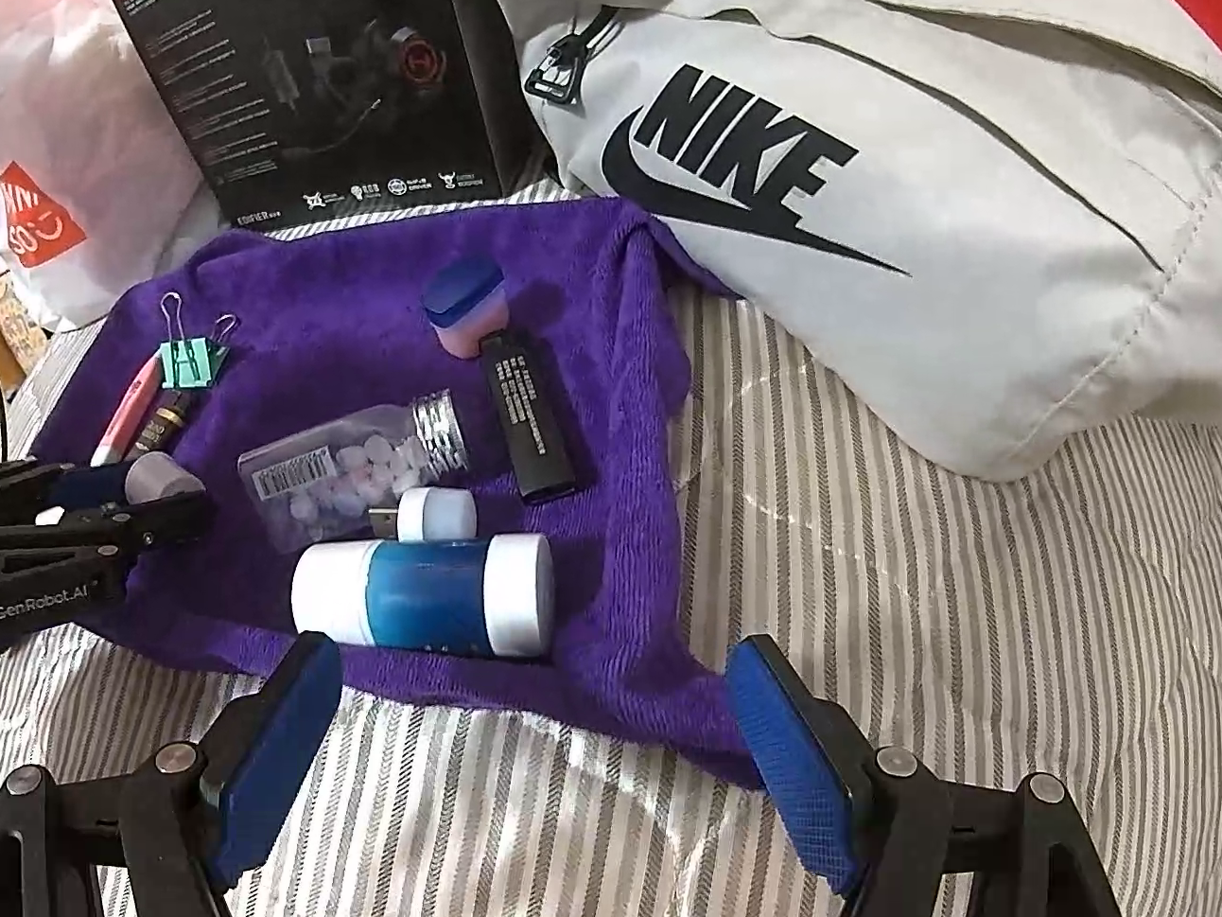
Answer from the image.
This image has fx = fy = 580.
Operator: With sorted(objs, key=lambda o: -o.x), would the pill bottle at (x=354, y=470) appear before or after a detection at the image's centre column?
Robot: after
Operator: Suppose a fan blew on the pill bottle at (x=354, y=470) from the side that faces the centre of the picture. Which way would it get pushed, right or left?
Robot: left
